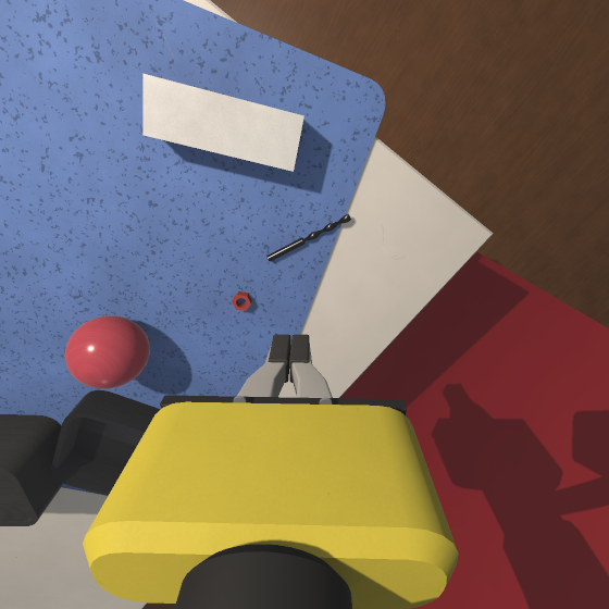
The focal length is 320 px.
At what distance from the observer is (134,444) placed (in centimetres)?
39.1

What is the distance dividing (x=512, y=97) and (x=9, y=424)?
119.1 centimetres

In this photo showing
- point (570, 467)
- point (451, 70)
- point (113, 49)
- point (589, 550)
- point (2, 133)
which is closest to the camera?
point (113, 49)

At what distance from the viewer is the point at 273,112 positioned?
216 millimetres

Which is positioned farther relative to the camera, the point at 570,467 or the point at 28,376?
the point at 570,467

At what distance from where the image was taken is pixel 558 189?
0.919m

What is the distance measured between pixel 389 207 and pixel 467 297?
1.627ft

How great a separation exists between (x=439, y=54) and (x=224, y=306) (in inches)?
34.30

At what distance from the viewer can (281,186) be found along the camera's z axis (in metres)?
0.264

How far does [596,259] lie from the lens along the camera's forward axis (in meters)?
1.015

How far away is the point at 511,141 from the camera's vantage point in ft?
2.828

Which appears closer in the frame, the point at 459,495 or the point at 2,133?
the point at 2,133

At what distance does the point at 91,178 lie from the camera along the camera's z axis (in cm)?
25.9

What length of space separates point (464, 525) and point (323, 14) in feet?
3.436

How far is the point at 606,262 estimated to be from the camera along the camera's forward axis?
1.020 metres

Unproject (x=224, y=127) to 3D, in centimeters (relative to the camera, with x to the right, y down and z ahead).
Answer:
(-5.5, -12.3, 21.9)

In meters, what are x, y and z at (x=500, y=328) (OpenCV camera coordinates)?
(0.351, 0.044, 0.565)
